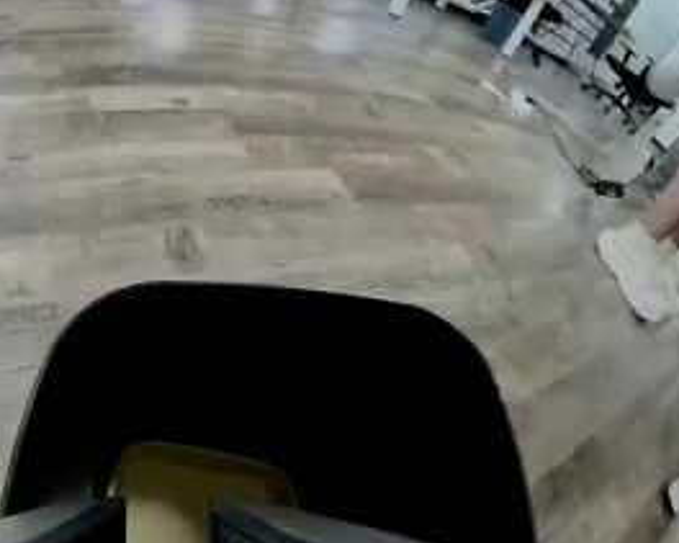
How far apart are pixel (x=446, y=137) and pixel (x=415, y=106) in real space, point to point?
Answer:
144 millimetres
Identify whichever of pixel (x=147, y=88) and pixel (x=111, y=297) lies farther from the camera.
Answer:
pixel (x=147, y=88)
Can you tell how far pixel (x=158, y=99) is from the camera?
Answer:
709 millimetres
Depth estimate for pixel (x=415, y=106), please.
Answer:
1225 millimetres
Estimate how far pixel (x=147, y=88) lies from pixel (x=111, y=297) in the physical scene.
Answer:
766 millimetres
Camera-to-pixel (x=446, y=137) range?
Answer:
1173 millimetres
Could you check which is nearer to the camera, pixel (x=302, y=248) or pixel (x=456, y=302)?
Answer:
pixel (x=302, y=248)
